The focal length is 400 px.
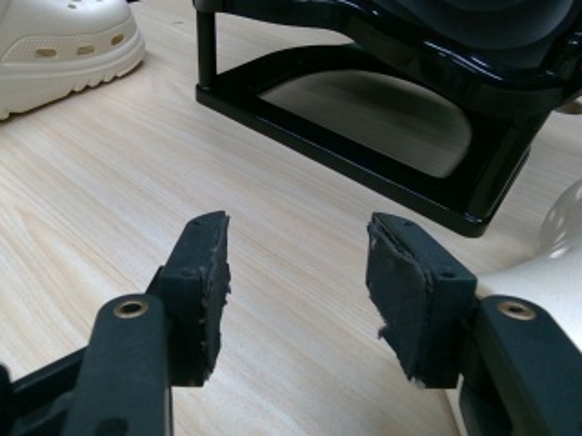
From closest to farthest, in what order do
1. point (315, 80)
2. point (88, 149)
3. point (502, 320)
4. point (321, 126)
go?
point (502, 320) < point (88, 149) < point (321, 126) < point (315, 80)

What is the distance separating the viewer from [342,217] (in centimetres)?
26.9

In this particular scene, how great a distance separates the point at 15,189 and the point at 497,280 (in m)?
0.284

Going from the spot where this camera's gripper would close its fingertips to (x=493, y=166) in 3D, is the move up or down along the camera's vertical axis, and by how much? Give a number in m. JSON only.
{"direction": "up", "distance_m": 0.037}

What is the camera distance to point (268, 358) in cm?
18.9

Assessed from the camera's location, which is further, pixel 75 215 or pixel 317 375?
pixel 75 215

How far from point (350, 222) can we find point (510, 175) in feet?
0.318

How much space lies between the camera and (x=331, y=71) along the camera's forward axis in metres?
0.434

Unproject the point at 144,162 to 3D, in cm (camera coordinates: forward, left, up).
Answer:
(28.9, 11.0, 4.2)

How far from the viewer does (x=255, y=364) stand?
7.34 inches

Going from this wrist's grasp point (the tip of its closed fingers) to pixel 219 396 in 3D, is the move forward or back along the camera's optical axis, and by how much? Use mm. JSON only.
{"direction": "forward", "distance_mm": 60}

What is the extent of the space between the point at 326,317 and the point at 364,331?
2.1 cm

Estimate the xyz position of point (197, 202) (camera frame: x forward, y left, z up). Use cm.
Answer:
(26.3, 6.4, 1.0)

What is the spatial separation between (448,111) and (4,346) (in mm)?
393

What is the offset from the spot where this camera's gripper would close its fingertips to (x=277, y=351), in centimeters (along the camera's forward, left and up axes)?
(8.0, 0.8, -5.9)

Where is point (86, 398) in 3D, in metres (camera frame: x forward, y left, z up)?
(0.048, 0.026, -0.023)

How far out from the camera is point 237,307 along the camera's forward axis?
8.17 inches

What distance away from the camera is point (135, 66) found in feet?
1.324

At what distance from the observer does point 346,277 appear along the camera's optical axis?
231 mm

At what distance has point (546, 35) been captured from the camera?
21.6 cm

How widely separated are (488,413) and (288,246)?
0.180 m

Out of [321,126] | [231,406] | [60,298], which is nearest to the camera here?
[231,406]

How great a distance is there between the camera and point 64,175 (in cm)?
26.9

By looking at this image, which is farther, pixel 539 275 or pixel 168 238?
pixel 168 238

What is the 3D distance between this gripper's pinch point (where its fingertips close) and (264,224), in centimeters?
14.4

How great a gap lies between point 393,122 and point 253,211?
17.7 centimetres

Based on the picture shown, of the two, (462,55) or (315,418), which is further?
(462,55)
